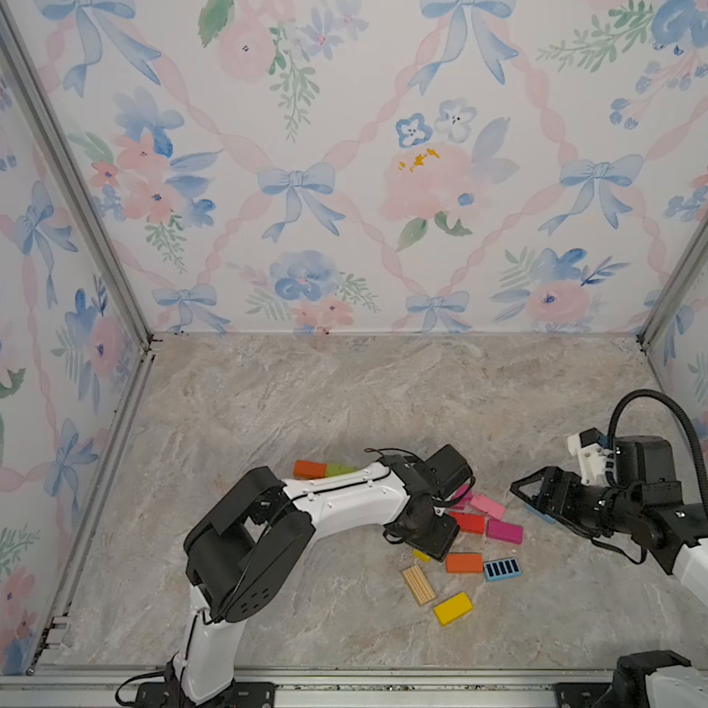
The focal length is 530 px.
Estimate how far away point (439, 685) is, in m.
0.79
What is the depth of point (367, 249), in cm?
109.7
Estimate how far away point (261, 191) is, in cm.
99.7
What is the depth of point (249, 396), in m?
1.13
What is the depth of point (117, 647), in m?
0.81
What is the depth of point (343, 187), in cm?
99.0
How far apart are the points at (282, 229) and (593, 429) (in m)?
0.69
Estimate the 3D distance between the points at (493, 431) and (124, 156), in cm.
86.0
